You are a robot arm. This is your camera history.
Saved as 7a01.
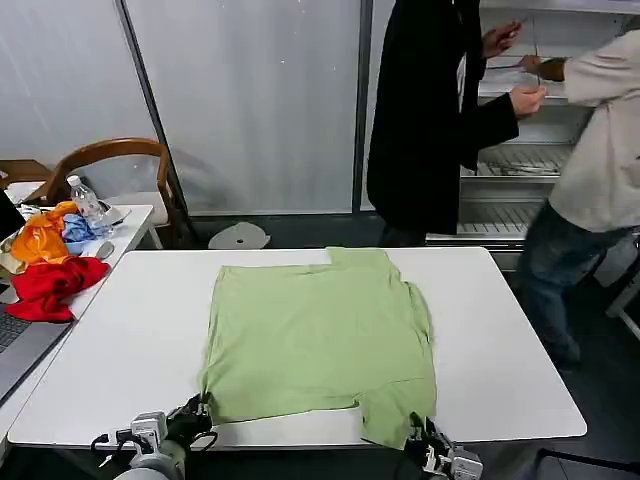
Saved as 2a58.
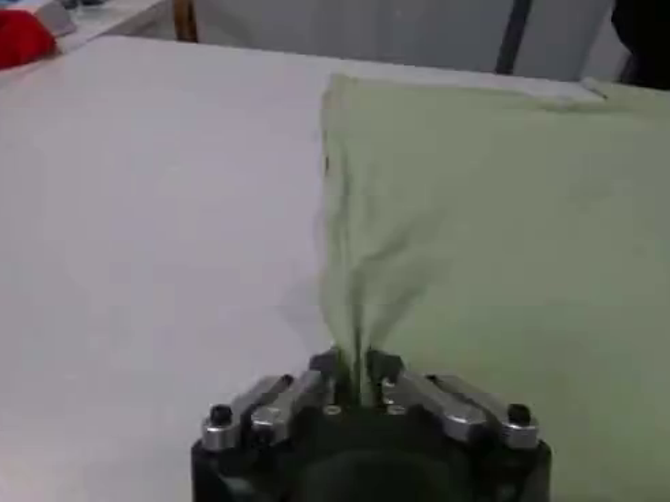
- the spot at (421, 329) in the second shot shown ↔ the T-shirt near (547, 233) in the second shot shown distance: 5.2 inches
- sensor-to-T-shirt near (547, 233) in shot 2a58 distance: 12.2 inches
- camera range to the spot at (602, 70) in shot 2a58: 62.0 inches
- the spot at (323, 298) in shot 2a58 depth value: 10.2 inches
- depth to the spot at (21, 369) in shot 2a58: 8.6 inches
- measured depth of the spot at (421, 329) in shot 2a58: 9.5 inches
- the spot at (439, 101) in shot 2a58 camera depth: 19.1 inches
